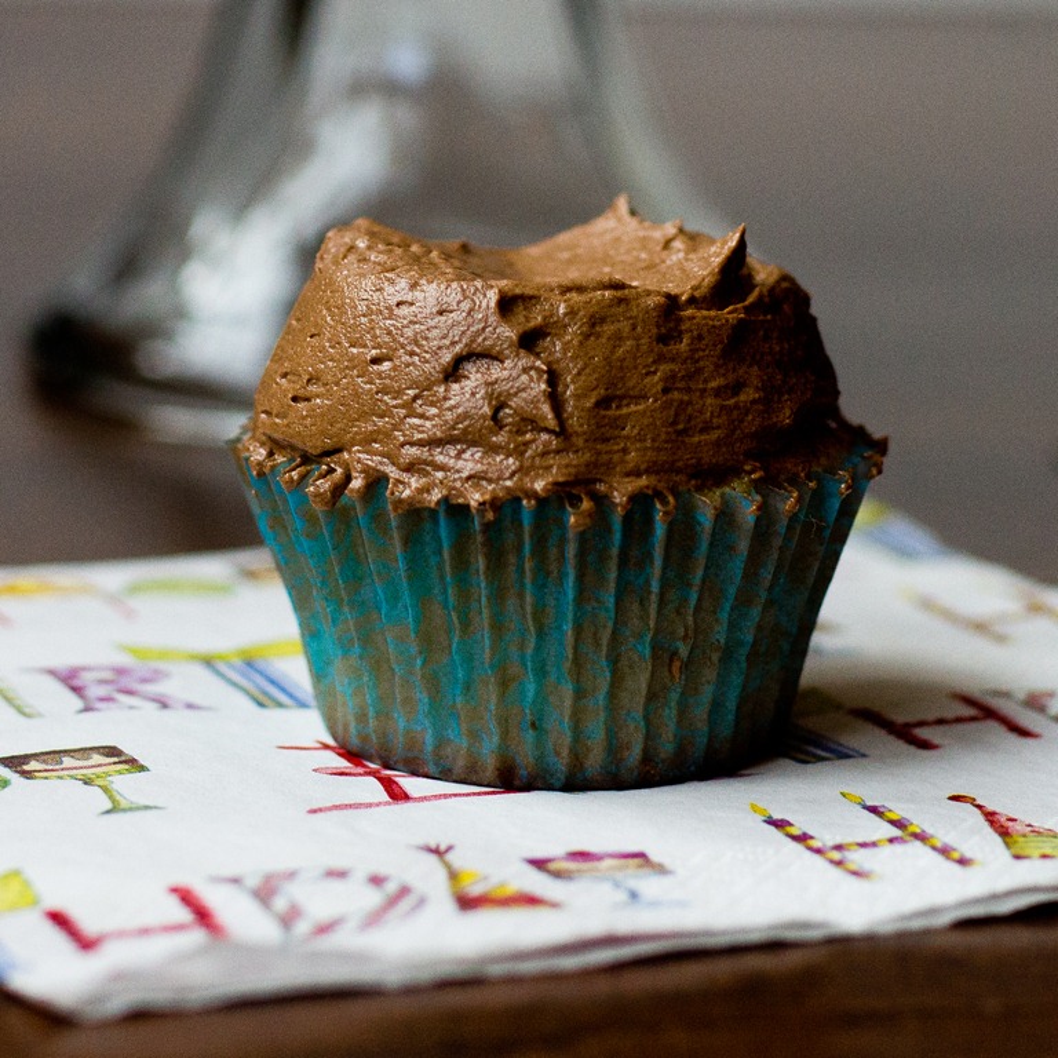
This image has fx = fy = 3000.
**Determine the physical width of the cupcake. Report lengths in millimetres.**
~65 millimetres

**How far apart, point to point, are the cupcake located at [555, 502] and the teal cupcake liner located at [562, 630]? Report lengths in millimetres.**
~16 millimetres

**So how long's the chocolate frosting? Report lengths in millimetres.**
~60 millimetres

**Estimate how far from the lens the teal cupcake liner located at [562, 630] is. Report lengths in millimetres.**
~326 millimetres

